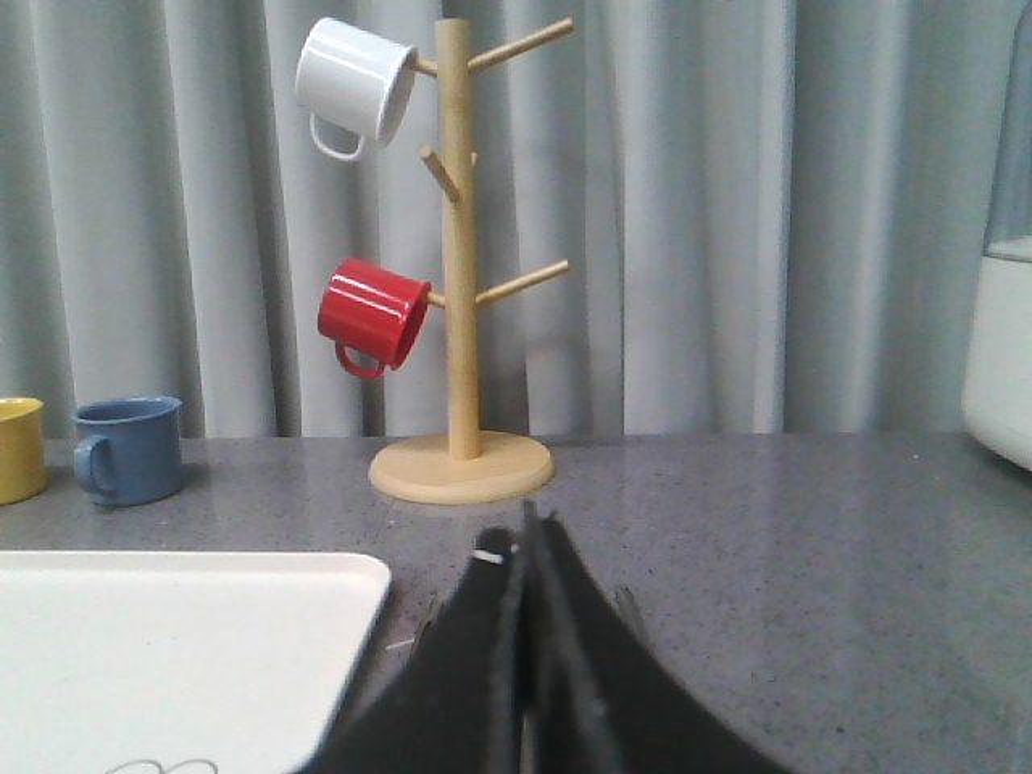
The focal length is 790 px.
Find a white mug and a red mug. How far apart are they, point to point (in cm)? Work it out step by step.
White mug: at (355, 81), depth ~ 53.9 cm
Red mug: at (371, 315), depth ~ 59.3 cm
Offset across the image ~ 15.4 cm
Depth offset = 59.3 - 53.9 = 5.4 cm
Distance = sqrt(offset across the image**2 + depth offset**2) = sqrt(15.4**2 + 5.4**2) = 16.3 cm
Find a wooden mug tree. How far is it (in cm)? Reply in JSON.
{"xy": [461, 323], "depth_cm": 61.4}
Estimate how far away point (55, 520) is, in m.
0.568
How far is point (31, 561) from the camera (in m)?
0.483
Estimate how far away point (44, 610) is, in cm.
43.7
